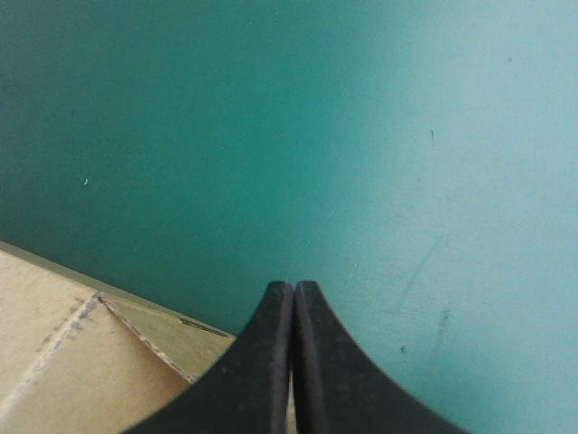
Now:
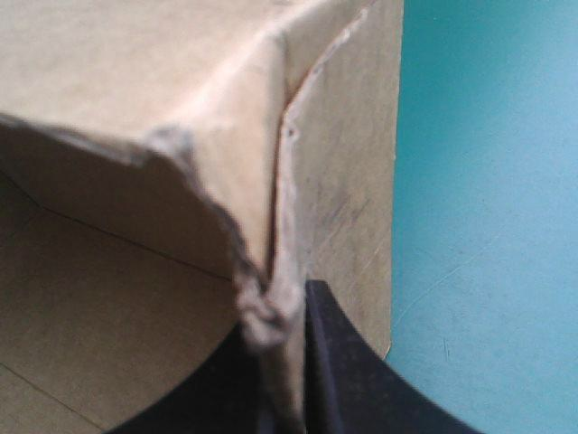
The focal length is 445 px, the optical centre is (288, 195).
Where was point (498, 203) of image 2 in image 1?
[323, 197]
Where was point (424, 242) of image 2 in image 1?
[284, 238]
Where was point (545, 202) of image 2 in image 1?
[350, 188]
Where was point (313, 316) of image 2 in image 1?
on the gripper
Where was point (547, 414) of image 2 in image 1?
[362, 326]
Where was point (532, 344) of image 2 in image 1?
[350, 287]
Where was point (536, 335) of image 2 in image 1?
[352, 280]
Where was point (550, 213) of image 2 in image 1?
[354, 195]
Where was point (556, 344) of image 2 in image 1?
[363, 283]
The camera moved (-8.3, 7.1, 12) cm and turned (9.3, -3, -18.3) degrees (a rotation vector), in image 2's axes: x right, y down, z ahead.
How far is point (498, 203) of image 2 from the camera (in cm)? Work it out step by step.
Same point in image 1: (323, 197)
Lens distortion: small
Without the rotation = (323, 197) rotated by (-9.3, 3, 18.3) degrees = (333, 284)
Shift in x = 333 − 498 = -165 px
Pixels from centre = 333 − 288 = 45 px
Depth = (focal length × move right − pixels from centre × move ahead) / shift = (445 × (-8.3) − 45 × 12) / (-165) = (-3693.5 − 540) / (-165) = -4233.5 / (-165) = 25.7 cm
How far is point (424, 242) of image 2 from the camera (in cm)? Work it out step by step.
Same point in image 1: (284, 238)
Lens distortion: small
Without the rotation = (284, 238) rotated by (-9.3, 3, 18.3) degrees = (282, 312)
Shift in x = 282 − 424 = -142 px
Pixels from centre = 282 − 288 = -6 px
Depth = (focal length × move right − pixels from centre × move ahead) / shift = (445 × (-8.3) − (-6) × 12) / (-142) = (-3693.5 − (-72)) / (-142) = -3621.5 / (-142) = 25.5 cm
